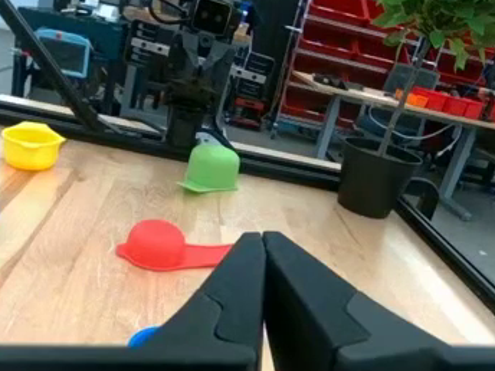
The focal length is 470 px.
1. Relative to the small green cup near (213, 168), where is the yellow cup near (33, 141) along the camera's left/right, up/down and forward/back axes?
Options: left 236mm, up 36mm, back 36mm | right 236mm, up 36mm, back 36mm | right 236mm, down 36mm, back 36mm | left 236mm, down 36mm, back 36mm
left 236mm, up 36mm, back 36mm
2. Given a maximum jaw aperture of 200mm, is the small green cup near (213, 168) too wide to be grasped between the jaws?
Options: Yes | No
No
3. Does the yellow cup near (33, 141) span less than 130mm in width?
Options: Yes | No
Yes
